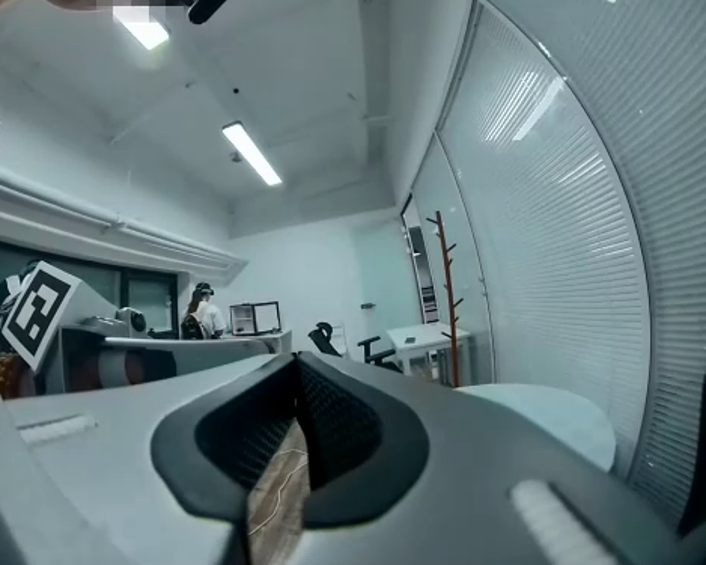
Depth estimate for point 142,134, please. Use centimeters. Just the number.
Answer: 159.0
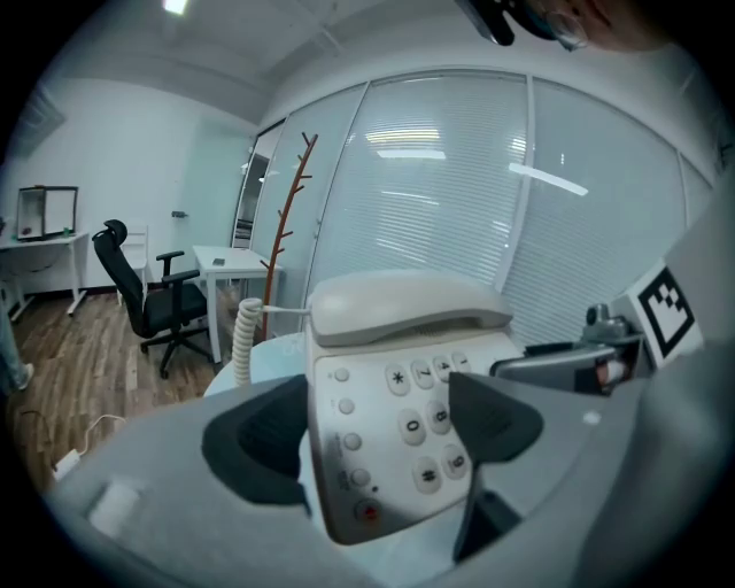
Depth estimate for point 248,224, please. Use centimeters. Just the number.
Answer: 249.8
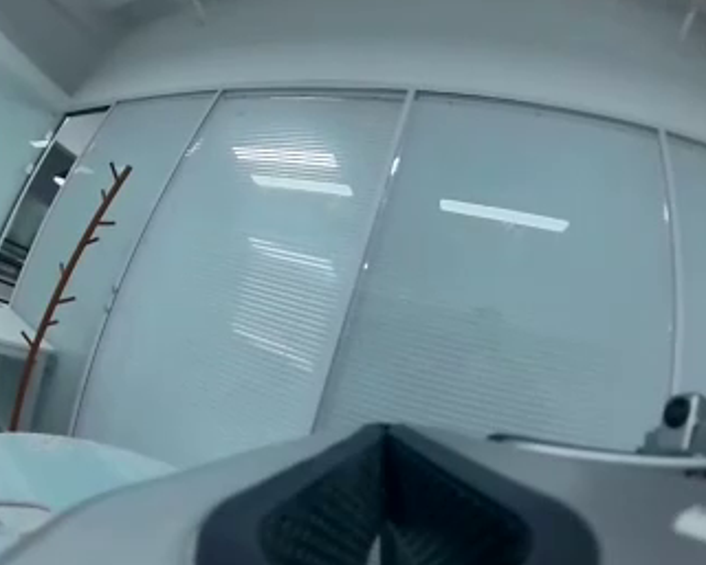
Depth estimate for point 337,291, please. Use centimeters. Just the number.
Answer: 116.0
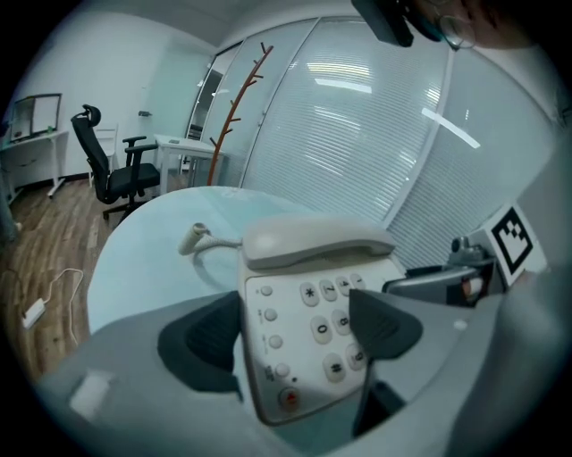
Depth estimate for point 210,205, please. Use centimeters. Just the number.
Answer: 34.2
